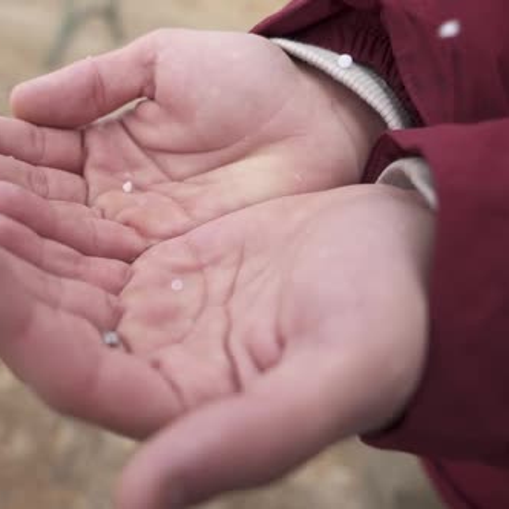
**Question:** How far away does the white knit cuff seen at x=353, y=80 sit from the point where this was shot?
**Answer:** Depth: 0.332 m.

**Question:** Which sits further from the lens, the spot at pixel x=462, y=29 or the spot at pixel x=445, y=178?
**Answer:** the spot at pixel x=462, y=29

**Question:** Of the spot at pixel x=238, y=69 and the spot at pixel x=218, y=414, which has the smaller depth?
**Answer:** That's the spot at pixel x=218, y=414.

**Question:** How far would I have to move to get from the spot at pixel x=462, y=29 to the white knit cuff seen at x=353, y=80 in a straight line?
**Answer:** ~0.042 m

